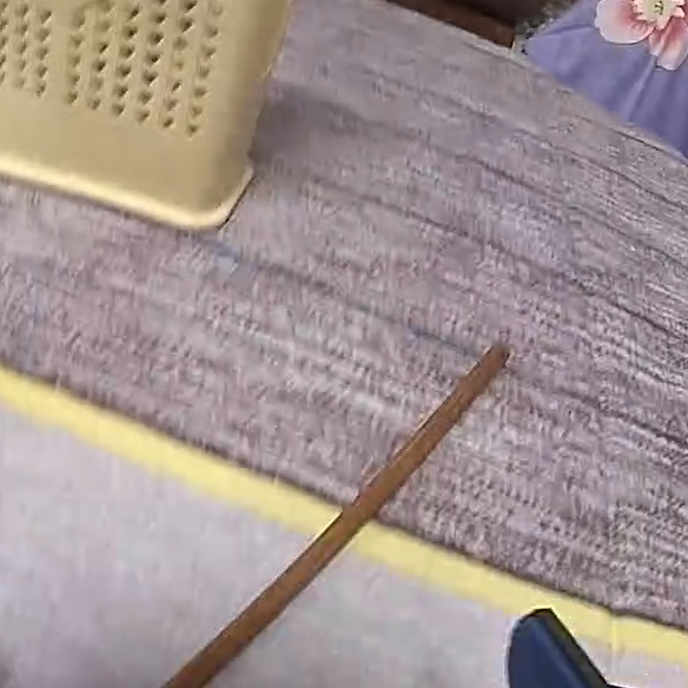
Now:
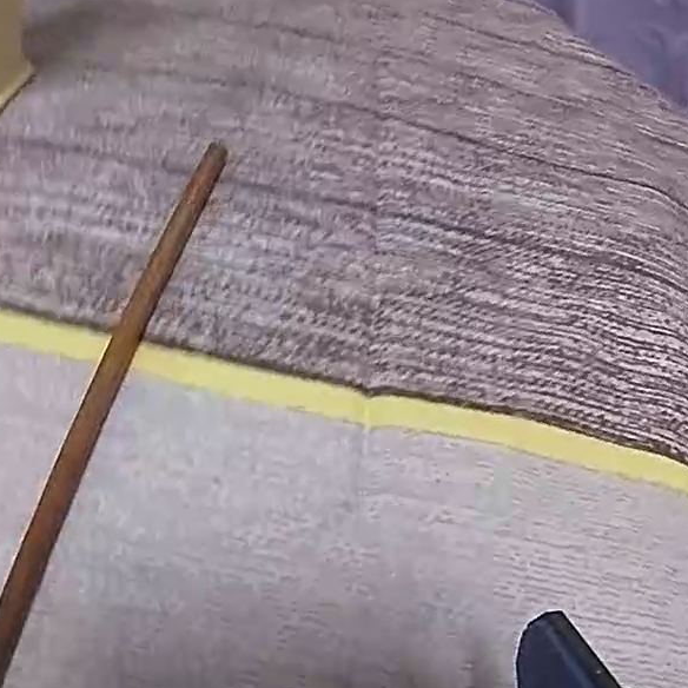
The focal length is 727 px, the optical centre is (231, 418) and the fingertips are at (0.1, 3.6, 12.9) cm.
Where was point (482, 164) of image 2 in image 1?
[673, 357]
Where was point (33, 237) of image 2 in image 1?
[298, 395]
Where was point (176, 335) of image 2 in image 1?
[454, 538]
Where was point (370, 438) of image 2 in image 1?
[618, 661]
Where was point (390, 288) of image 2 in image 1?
[621, 499]
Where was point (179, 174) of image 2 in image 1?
[427, 340]
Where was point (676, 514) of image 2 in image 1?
out of view
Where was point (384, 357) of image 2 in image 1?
[624, 576]
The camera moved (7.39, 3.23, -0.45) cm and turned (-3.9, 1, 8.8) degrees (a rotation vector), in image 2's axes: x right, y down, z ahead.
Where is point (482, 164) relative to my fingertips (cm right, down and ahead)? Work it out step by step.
In image 1: (673, 357)
Lens distortion: too large to triangulate
Depth ≈ 27.3 cm
Right of the camera ≈ 10.3 cm
Down from the camera ≈ -10.4 cm
From the fingertips = (right, down, depth) - fingertips = (10.3, -10.4, 27.3) - (0.1, 3.6, 12.9) = (10.2, -14.0, 14.4) cm
Would the fingertips close on that exact spot? no
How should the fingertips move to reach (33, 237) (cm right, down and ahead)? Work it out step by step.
In image 1: (298, 395)
Lens distortion: small
Without the rotation = (298, 395) rotated by (3.9, -1, -8.8) degrees = (277, 336)
Parallax in x = 277 - 33 = 244 px
Pixels from centre = 277 - 231 = 46 px
Depth = (focal length × move right - pixels from centre × move ahead) / parallax = (727 × 7.39 - 46 × (-0.45)) / 244 = (5372.53 - (-20.7)) / 244 = 5393.23 / 244 = 22.1 cm
Right of the camera ≈ -6.3 cm
Down from the camera ≈ -5.8 cm
From the fingertips = (right, down, depth) - fingertips = (-6.3, -5.8, 22.1) - (0.1, 3.6, 12.9) = (-6.4, -9.4, 9.2) cm
Would the fingertips close on that exact spot? no
